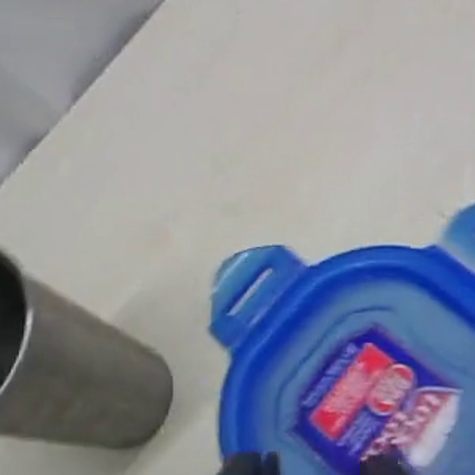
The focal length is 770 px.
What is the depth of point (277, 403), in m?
0.203
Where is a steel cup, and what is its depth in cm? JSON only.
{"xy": [16, 368], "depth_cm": 30.7}
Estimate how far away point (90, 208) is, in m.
0.498
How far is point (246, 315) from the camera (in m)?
0.216
